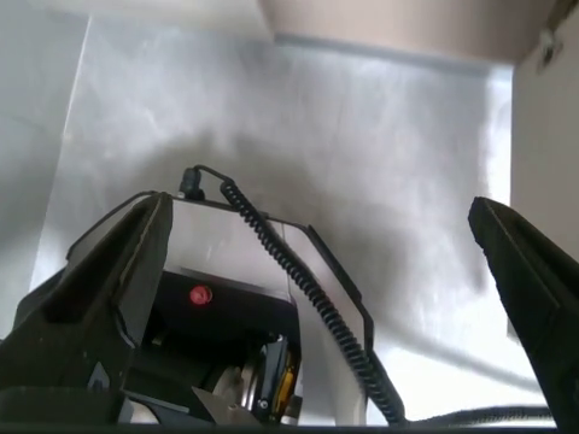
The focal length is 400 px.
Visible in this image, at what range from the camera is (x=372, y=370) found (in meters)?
0.487

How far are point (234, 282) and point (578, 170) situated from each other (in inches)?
16.02

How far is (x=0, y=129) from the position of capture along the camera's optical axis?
0.703 metres

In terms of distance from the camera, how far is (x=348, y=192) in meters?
0.742

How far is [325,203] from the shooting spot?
2.445 ft

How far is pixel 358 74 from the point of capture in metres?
0.755

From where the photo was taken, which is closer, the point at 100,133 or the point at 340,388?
the point at 340,388

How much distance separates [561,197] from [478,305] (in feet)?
1.090

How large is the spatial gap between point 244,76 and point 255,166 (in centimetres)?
18.5

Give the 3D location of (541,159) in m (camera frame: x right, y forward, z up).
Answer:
(0.304, 0.471, 0.069)

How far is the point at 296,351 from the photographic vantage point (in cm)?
50.9

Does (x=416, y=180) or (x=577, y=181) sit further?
(x=416, y=180)

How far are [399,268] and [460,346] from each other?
6.77 inches

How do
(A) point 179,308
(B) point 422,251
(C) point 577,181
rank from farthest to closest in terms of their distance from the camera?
1. (B) point 422,251
2. (A) point 179,308
3. (C) point 577,181

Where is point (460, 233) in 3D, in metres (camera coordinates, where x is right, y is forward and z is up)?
(0.307, 0.706, -0.029)

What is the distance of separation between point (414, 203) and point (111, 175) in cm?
59.8

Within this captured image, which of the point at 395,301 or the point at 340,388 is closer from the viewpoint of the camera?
the point at 340,388

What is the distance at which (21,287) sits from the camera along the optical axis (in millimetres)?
815

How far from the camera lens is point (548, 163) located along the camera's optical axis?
45.2 centimetres

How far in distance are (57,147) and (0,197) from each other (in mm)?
151

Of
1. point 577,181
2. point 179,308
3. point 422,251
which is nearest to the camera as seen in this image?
point 577,181

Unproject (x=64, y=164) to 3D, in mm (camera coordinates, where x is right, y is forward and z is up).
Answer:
(-463, 815, 108)

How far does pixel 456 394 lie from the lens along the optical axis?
69.2 cm
